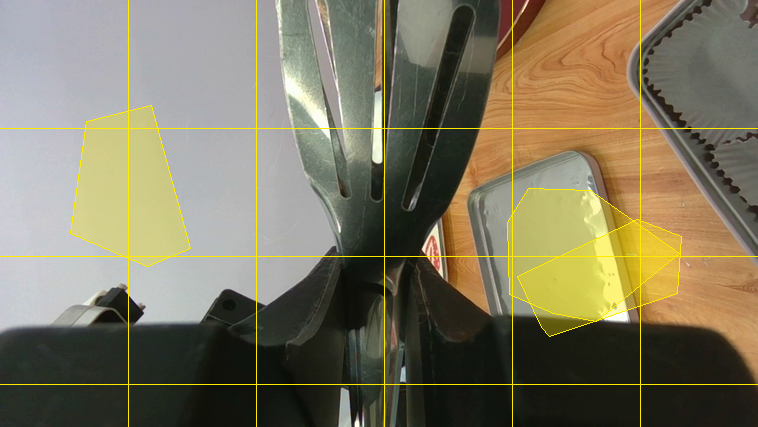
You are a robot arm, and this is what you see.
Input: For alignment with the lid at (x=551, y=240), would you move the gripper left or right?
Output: right
